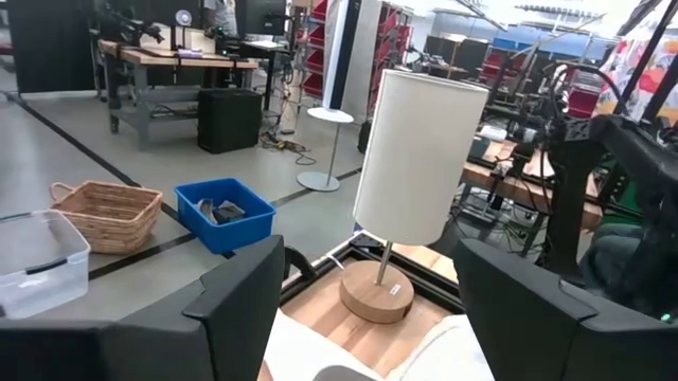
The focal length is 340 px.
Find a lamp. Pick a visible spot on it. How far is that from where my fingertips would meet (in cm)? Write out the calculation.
Where the fingertips would meet: at (373, 253), depth ≈ 11.0 cm
Lamp: at (416, 159), depth ≈ 47.9 cm
Forward = object depth - fingertip depth = 47.9 - 11.0 = 36.9 cm
Right of the fingertips ≈ 9.5 cm
Down from the fingertips ≈ -6.7 cm
Straight-line distance = √(forward² + right² + down²) = √(36.9² + 9.5² + (-6.7)²) = 38.7 cm
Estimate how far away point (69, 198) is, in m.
1.830
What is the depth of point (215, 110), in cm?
320.5
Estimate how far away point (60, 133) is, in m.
3.173
